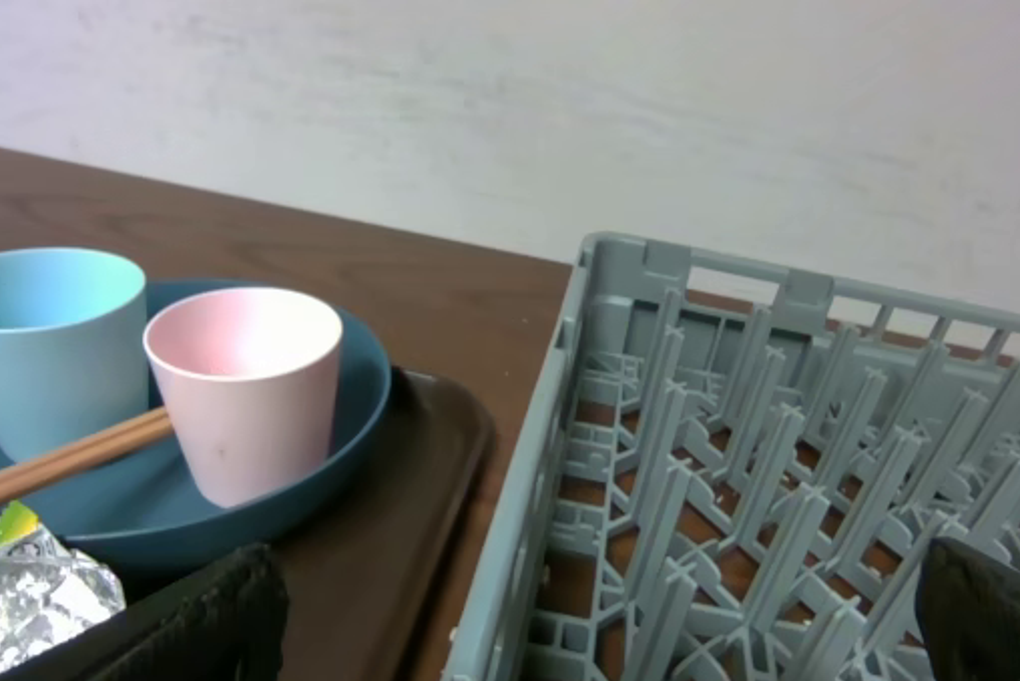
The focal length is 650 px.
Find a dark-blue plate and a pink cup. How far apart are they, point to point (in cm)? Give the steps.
Dark-blue plate: at (131, 513), depth ≈ 28.3 cm
Pink cup: at (241, 342), depth ≈ 30.3 cm
Gap across the image ≈ 8.5 cm
Depth gap = 30.3 - 28.3 = 2.0 cm
Total distance = √(gap across the image² + depth gap²) = √(8.5² + 2.0²) = 8.7 cm
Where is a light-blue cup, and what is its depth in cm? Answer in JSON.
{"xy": [45, 302], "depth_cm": 29.5}
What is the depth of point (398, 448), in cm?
35.3
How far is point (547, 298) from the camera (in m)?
0.542
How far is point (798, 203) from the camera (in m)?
0.562
